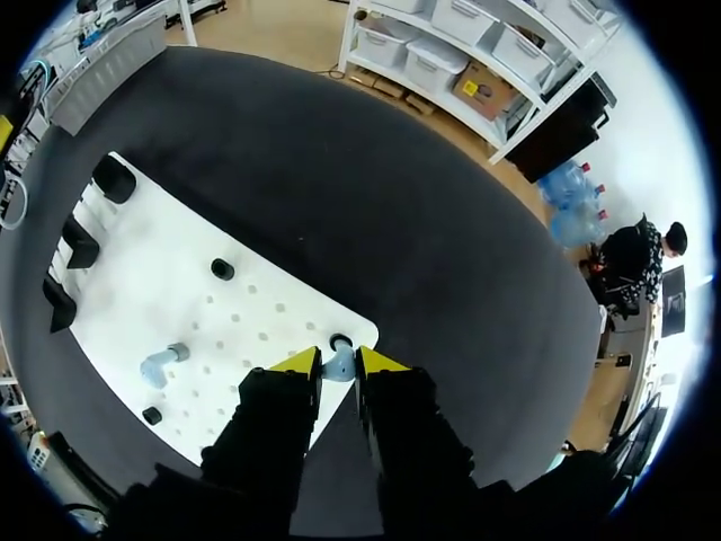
(1) Is it the black peg @ (337, 338) or the light blue earbud @ (335, 365) that's closer to the camera? Tell me briefly.
Solution: Should be the light blue earbud.
(2) How far is the point at (242, 236) from me, looking through this camera? Report lengths in cm. Tell me briefly.
Solution: It's roughly 14.5 cm from the lens.
(3) Taking depth into account, what's the distance between the light blue earbud @ (335, 365) and the black peg @ (337, 338)? Report lengths in cm. Tell me briefly.
Solution: 3.4 cm or so.
(4) What depth does the camera see the point at (248, 163) at? Report lengths in cm. Tell me briefly.
Solution: Looks like 15.6 cm.
(5) Not the pixel distance, the real one: how far is the point at (170, 364) from the point at (248, 163)? Report lengths in cm. Tell me briefly.
Solution: approx 15.1 cm
